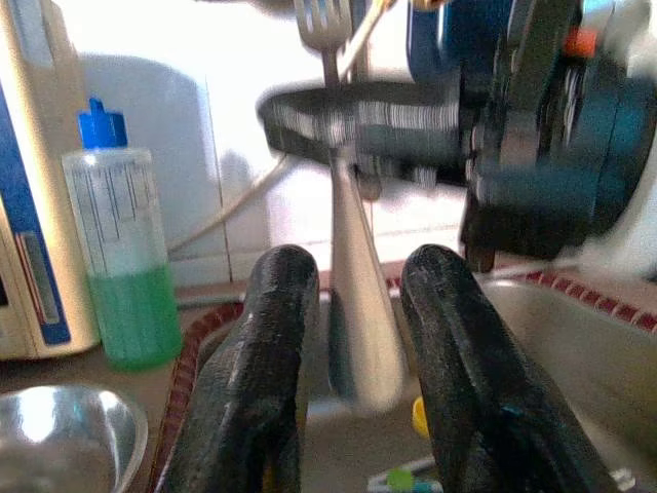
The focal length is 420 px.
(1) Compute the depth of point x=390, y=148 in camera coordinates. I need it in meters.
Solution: 0.120 m, roughly.
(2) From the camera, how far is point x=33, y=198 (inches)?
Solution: I'd estimate 11.1 in.
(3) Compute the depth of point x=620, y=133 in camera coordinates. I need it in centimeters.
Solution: Its depth is about 9.3 cm.
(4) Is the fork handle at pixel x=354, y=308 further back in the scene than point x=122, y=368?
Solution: No.
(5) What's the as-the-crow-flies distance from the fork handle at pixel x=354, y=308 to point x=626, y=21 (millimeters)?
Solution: approx 108 mm
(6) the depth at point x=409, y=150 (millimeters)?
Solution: The camera is 118 mm from point x=409, y=150.
